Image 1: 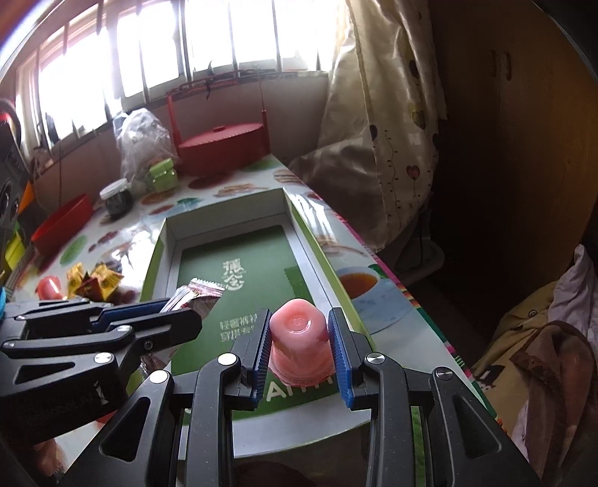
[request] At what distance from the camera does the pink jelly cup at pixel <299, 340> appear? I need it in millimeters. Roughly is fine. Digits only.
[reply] 99
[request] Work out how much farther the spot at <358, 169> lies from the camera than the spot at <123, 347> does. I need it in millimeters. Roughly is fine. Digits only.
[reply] 501
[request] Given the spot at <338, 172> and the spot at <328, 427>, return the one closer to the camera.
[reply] spot at <328, 427>
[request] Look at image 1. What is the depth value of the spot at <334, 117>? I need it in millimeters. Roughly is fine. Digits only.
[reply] 619
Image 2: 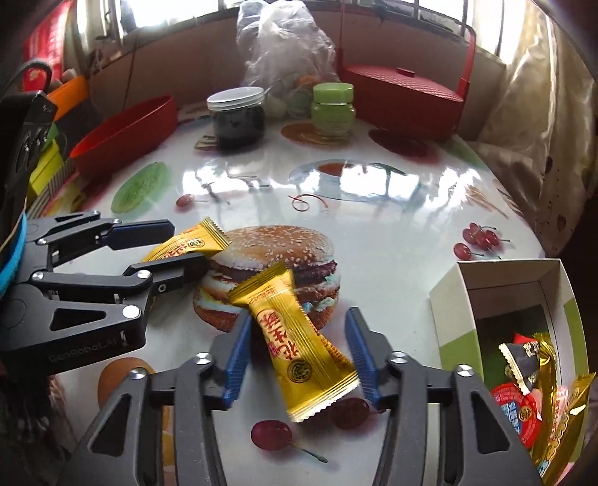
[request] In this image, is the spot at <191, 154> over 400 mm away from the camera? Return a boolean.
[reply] False
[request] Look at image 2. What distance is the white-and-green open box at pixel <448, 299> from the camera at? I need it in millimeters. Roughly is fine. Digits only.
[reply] 107
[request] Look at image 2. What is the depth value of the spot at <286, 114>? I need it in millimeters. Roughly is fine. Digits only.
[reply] 284
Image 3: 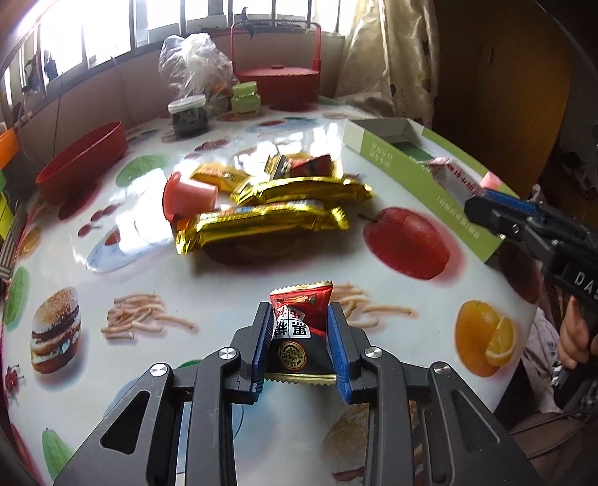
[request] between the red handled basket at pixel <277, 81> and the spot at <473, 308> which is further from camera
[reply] red handled basket at pixel <277, 81>
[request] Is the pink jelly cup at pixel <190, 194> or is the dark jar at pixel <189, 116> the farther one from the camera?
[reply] dark jar
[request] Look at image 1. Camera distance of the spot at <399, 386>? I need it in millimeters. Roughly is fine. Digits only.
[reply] 61
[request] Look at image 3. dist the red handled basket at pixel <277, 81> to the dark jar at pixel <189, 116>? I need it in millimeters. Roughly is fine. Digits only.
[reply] 213
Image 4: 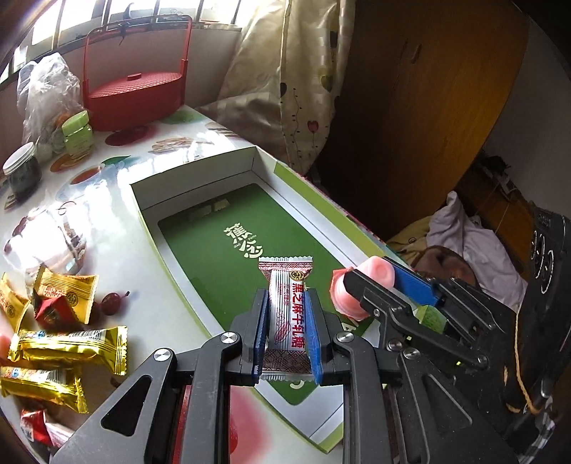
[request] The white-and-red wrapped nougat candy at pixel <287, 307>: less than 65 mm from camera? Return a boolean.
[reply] False
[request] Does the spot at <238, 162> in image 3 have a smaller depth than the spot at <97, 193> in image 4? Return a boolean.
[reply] False
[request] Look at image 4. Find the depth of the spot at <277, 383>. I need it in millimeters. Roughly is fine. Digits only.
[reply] 123
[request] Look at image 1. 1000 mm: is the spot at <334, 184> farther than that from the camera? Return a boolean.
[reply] False
